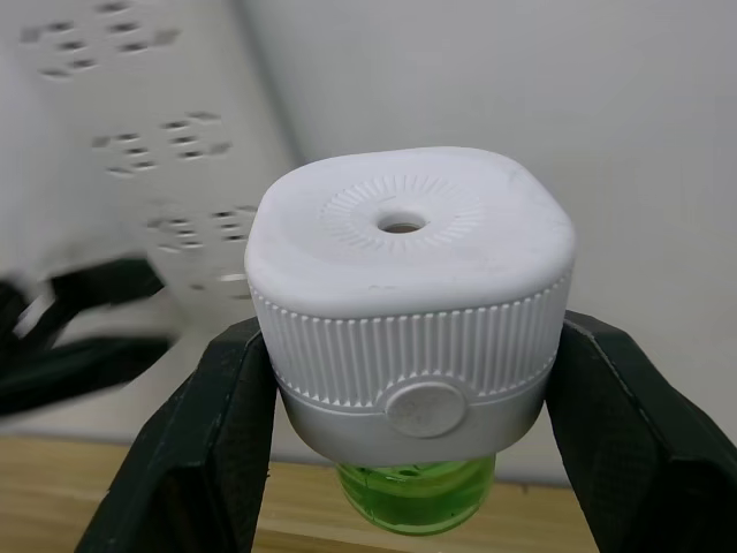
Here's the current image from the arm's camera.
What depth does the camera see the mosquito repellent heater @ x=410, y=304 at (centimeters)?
6.5
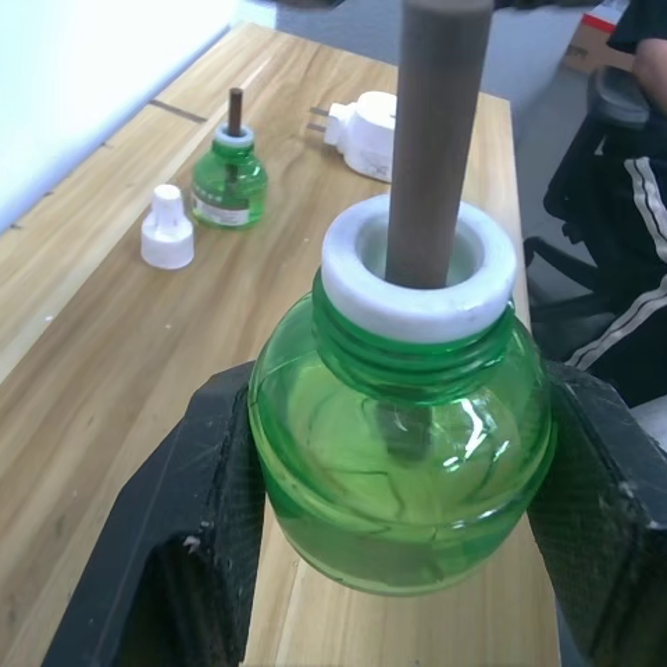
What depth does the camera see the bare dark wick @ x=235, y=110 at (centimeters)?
27.2
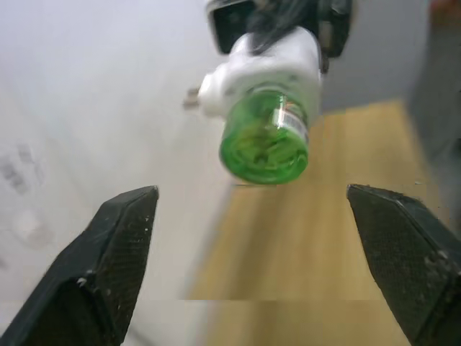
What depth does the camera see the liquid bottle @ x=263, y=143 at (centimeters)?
13.2
